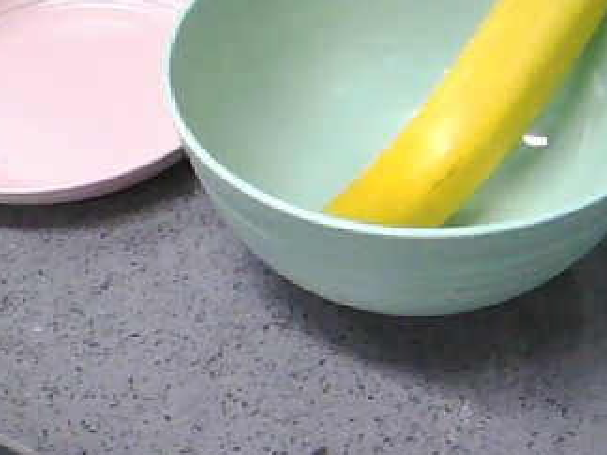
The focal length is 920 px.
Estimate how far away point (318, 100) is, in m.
0.433
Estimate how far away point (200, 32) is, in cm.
37.6
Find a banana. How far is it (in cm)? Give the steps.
Position in the image: (549, 10)
Edge pixels: (466, 46), (544, 108)
Apparent size = sqrt((544 - 466)^2 + (108 - 46)^2) = 100 px
Real size ≈ 4.0 cm
Distance from the camera = focal length * real size / apparent size = 920 * 4.0 / 100 = 36.8 cm
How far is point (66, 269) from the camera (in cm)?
41.5
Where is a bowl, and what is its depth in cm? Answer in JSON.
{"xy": [312, 46], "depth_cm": 42.6}
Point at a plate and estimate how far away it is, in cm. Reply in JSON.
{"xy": [15, 89], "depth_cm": 49.4}
